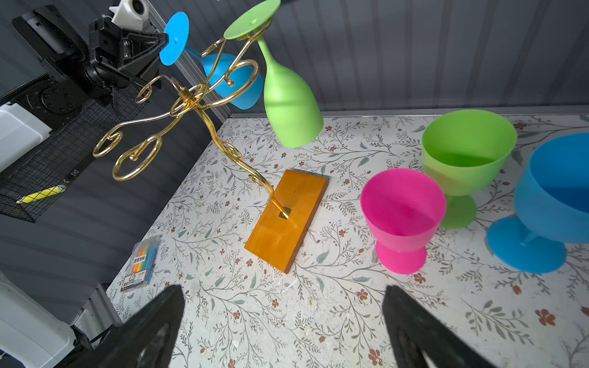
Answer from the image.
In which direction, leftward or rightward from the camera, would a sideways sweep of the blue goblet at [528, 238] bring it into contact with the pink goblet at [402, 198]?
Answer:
leftward
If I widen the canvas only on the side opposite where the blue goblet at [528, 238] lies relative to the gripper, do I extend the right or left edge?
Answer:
left
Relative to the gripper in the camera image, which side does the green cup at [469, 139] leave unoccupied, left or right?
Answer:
left
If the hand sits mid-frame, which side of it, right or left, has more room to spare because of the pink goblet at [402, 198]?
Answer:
left
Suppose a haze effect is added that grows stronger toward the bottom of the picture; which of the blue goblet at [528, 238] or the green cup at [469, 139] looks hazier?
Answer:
the blue goblet
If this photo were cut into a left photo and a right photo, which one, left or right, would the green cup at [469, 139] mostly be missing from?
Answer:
left
